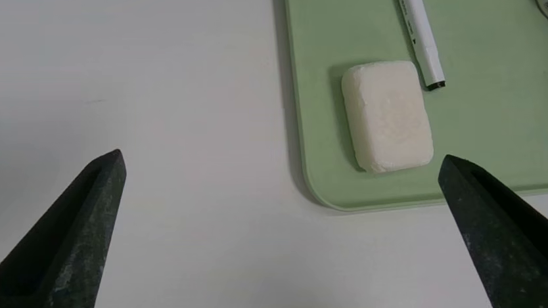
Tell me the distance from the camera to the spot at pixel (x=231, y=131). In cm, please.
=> 31.9
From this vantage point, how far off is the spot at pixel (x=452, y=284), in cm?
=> 36.0
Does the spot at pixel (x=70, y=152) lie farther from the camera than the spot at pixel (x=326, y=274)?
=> No
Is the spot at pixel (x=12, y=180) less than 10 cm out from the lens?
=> No
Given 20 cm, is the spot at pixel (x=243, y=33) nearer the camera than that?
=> No
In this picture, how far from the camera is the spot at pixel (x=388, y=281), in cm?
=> 34.1
